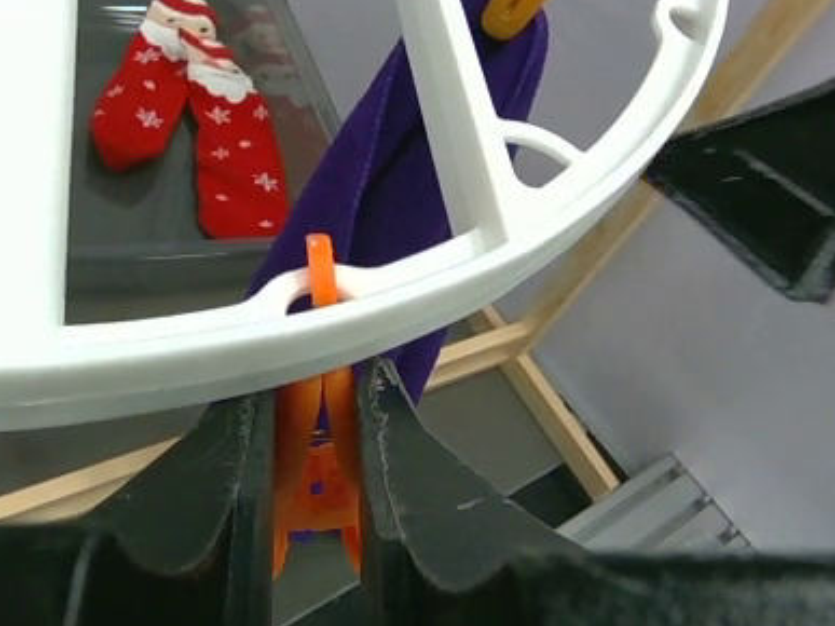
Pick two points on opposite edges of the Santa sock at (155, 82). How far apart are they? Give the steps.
Actual span ≈ 6.9 cm
Edges: (120, 67), (187, 97)
Span in pixels = √((187 − 120)² + (97 − 67)²) = 73 px
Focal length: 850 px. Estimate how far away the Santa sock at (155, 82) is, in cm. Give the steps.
Distance = focal length × actual span / span in pixels = 850 × 6.9 / 73 = 80.3 cm
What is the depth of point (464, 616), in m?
0.044
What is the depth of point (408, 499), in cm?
8.6
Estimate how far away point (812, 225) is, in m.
0.239
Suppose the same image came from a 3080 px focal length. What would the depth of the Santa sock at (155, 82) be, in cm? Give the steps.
Distance = focal length × actual span / span in pixels = 3080 × 6.9 / 73 = 291.1 cm
